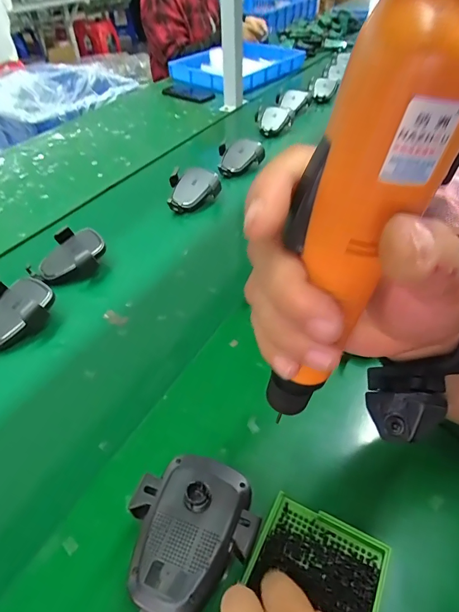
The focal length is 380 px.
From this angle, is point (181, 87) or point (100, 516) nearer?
point (100, 516)

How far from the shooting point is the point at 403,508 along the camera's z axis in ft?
1.089

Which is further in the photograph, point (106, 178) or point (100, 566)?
point (106, 178)

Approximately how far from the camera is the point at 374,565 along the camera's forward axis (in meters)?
0.282

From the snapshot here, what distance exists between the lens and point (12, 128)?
41.98 inches

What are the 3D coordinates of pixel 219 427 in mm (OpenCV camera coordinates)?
(-10, 121, 379)

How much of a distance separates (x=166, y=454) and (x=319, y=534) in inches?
6.03

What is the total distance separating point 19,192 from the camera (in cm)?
74.2

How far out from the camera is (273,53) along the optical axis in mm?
1232

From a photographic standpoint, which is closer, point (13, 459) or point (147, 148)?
point (13, 459)

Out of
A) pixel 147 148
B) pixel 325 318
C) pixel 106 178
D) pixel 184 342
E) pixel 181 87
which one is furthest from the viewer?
pixel 181 87

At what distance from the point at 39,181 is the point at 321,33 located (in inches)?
42.30

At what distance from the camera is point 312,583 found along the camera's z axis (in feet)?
0.907

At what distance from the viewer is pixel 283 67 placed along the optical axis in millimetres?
1182

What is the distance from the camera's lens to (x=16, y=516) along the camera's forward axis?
0.388m

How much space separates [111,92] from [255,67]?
44.5cm

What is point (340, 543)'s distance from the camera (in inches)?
11.67

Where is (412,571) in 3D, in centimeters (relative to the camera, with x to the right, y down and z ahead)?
(14.8, 21.5, 30.7)

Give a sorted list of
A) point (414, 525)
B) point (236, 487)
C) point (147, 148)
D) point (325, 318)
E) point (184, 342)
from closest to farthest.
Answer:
point (325, 318)
point (236, 487)
point (414, 525)
point (184, 342)
point (147, 148)

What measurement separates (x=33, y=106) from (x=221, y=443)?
4.659ft

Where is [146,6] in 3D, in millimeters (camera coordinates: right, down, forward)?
(-266, -961, 1219)

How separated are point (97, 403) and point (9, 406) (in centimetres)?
9.7

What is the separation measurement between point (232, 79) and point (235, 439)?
0.884m
